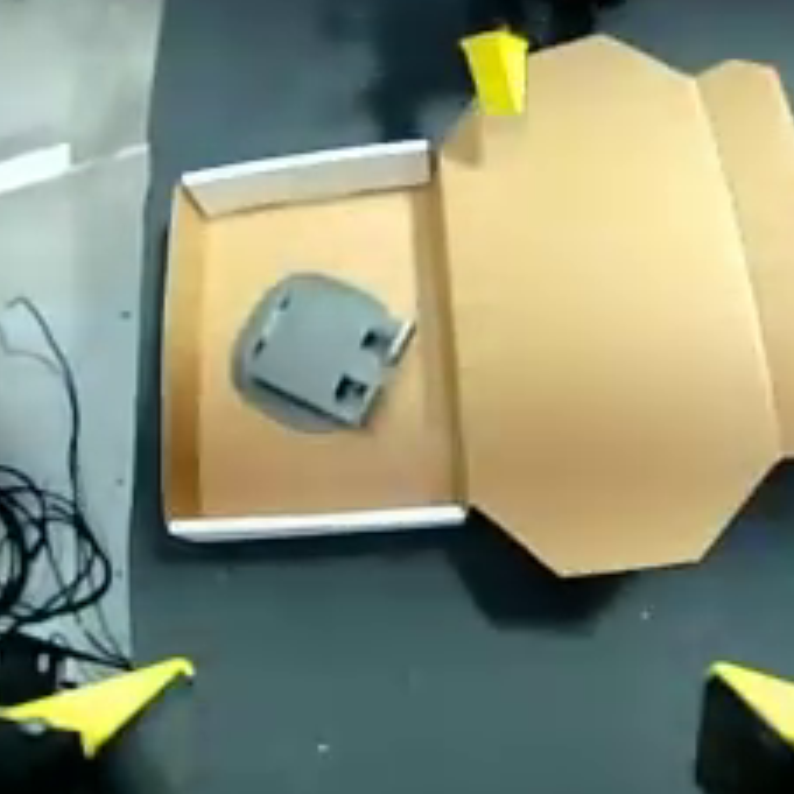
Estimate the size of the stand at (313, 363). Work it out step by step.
True span ~ 7.4 cm
Opposite edges: (298, 411), (341, 282)
Span in the image = sqrt((341 - 298)**2 + (411 - 282)**2) = 136 px
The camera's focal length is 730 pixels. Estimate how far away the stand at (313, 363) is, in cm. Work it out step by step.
Depth = focal length * true span / span in the image = 730 * 7.4 / 136 = 39.7 cm
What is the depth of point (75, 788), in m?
0.070
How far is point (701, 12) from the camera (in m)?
0.453
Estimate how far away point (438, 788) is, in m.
0.332
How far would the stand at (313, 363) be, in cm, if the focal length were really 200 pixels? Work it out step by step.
Depth = focal length * true span / span in the image = 200 * 7.4 / 136 = 10.9 cm
